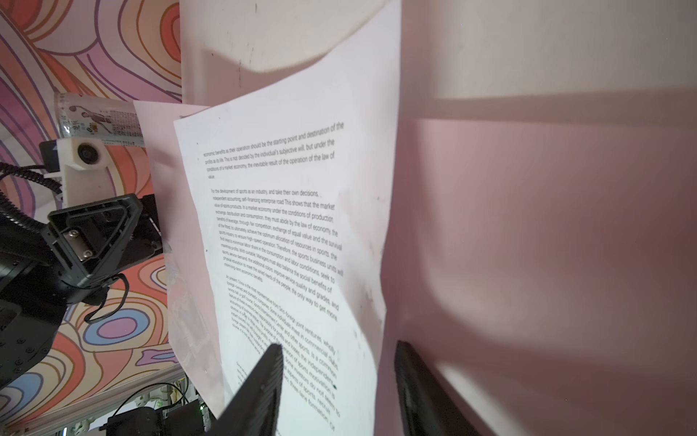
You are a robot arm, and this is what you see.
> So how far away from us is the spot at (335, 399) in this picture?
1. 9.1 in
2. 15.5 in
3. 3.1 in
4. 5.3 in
4. 5.3 in
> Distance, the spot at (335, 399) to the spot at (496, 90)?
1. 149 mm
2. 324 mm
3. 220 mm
1. 149 mm
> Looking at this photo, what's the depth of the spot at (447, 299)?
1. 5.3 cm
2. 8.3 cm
2. 8.3 cm
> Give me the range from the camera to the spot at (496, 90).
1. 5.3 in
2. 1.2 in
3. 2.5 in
3. 2.5 in
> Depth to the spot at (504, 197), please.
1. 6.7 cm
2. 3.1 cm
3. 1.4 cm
1. 6.7 cm
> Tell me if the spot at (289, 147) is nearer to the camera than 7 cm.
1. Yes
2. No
2. No
